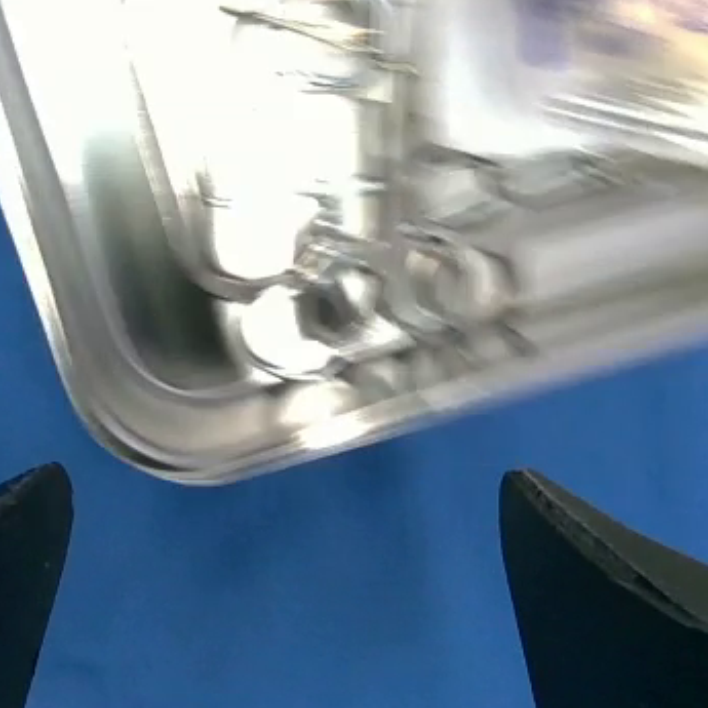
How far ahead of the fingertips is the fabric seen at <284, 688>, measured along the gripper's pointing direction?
Roughly 0.9 cm ahead of the tips.
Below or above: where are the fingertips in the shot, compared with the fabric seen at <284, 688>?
In the shot, the fingertips are above the fabric seen at <284, 688>.
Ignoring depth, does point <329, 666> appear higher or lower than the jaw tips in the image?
Point <329, 666> is lower in the image.
